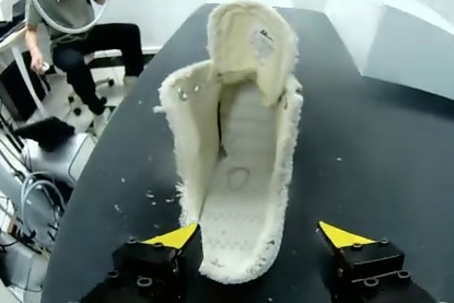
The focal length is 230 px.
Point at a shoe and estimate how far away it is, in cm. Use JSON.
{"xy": [236, 136], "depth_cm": 24.4}
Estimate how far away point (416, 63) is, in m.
0.337
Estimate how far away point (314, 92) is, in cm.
32.4
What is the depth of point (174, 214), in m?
0.190
